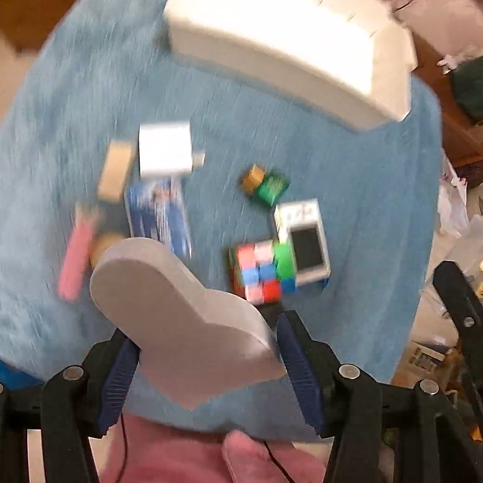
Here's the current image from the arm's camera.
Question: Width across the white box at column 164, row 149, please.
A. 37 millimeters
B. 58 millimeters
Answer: B

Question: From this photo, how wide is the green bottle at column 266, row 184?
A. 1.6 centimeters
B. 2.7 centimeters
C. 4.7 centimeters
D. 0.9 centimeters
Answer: C

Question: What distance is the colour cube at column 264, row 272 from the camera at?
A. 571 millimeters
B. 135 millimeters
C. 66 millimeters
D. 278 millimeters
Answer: D

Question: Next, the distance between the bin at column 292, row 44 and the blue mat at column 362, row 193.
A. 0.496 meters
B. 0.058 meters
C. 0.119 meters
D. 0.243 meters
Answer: D

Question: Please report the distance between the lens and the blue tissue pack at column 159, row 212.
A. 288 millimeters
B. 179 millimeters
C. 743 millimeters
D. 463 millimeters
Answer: A

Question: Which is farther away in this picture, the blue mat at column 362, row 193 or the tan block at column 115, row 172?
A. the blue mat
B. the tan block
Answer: A

